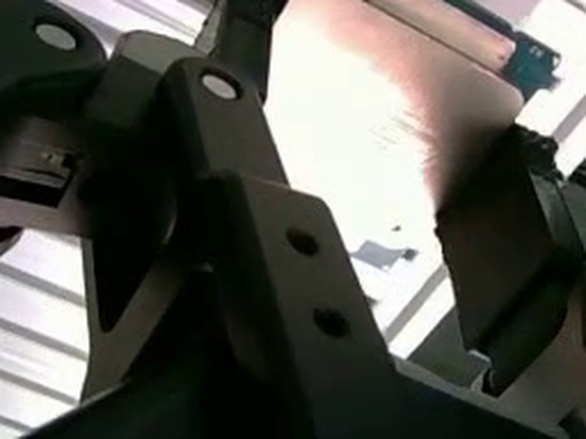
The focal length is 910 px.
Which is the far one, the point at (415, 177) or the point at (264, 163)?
the point at (415, 177)
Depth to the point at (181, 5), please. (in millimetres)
around 398 mm
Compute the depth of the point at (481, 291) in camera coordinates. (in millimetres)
around 139 mm
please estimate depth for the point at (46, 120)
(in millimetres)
around 101 mm
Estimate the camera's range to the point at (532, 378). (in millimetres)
around 116 mm
